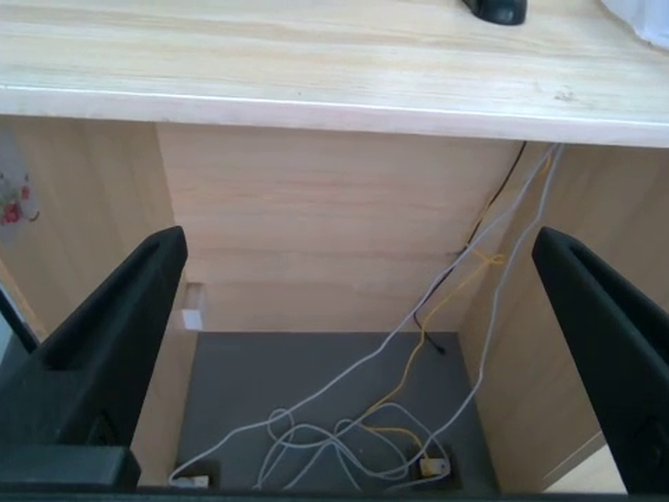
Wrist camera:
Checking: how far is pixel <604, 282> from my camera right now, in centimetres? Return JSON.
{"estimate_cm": 11.1}
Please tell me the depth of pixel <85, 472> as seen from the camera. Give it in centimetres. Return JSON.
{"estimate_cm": 6.4}
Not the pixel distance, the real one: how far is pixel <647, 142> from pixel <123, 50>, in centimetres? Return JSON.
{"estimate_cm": 35.9}
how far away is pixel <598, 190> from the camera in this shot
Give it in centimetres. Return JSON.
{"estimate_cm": 76.7}
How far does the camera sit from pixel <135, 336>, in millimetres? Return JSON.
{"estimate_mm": 99}
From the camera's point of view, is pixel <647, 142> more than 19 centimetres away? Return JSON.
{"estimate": true}
